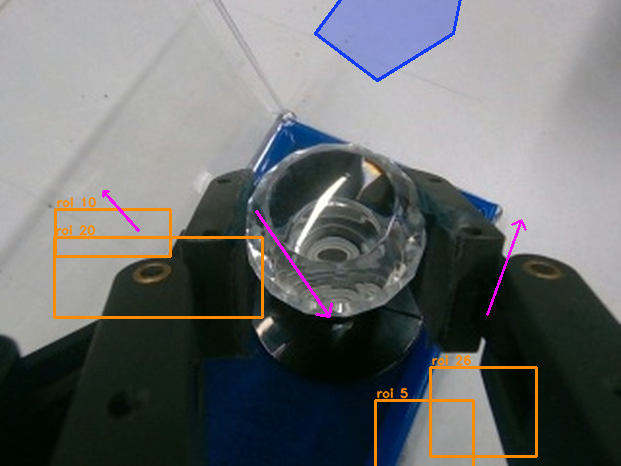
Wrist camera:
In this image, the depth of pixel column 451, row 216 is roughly 0.09 meters.
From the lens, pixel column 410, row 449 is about 0.13 meters away.
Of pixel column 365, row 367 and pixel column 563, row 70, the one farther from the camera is pixel column 563, row 70.
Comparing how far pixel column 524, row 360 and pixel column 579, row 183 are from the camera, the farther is pixel column 579, row 183.
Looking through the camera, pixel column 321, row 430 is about 0.12 meters away.
